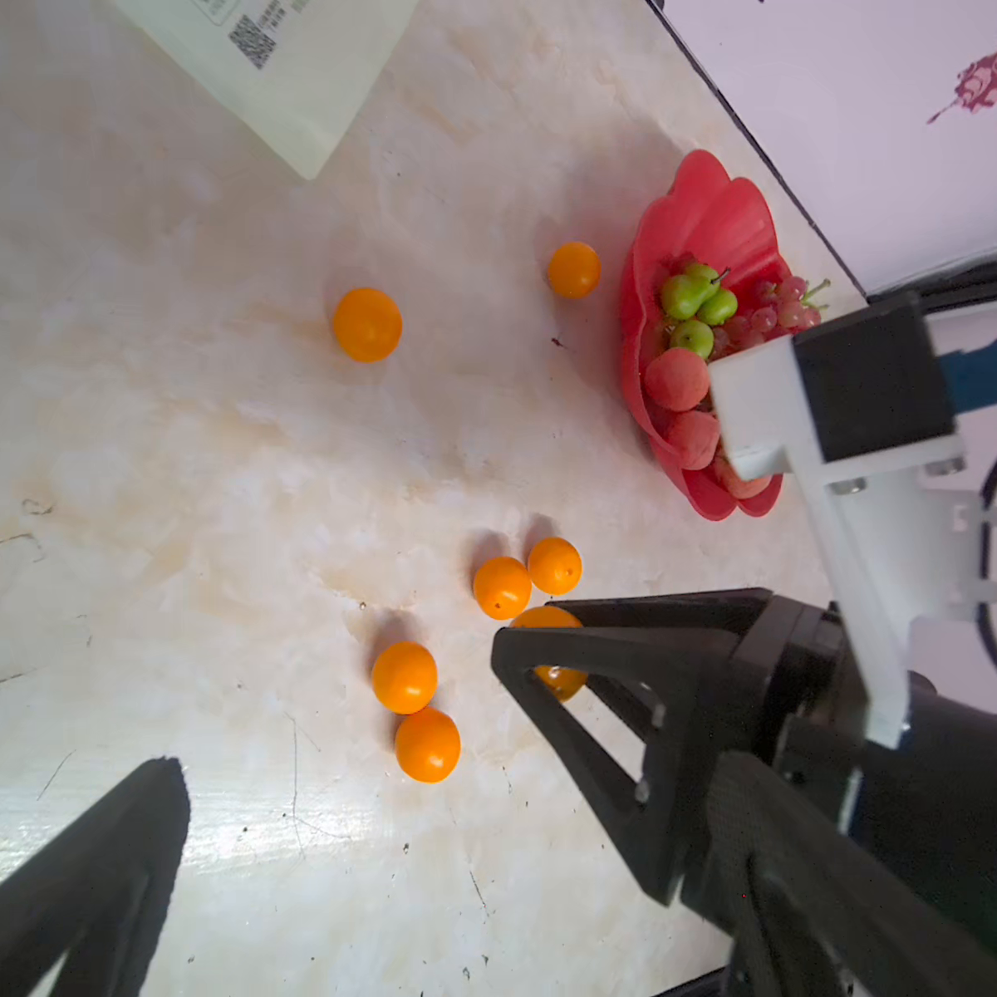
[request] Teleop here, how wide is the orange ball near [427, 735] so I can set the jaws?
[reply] Roughly 3.2 centimeters.
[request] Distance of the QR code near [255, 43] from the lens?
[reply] Roughly 24.2 centimeters.
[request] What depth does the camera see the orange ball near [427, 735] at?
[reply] Roughly 27.5 centimeters.
